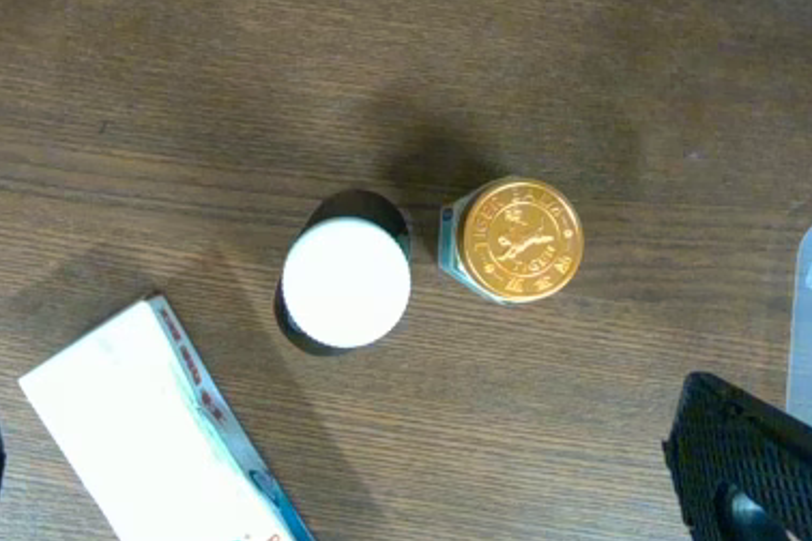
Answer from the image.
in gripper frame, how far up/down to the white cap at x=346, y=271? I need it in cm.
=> 2.1 cm down
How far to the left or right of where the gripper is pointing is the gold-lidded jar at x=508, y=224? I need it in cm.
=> 5.3 cm to the right
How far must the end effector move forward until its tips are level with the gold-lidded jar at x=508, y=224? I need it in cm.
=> 12.0 cm
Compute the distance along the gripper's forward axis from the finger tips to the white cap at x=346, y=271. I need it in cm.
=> 6.5 cm
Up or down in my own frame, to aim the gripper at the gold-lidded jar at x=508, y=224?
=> down
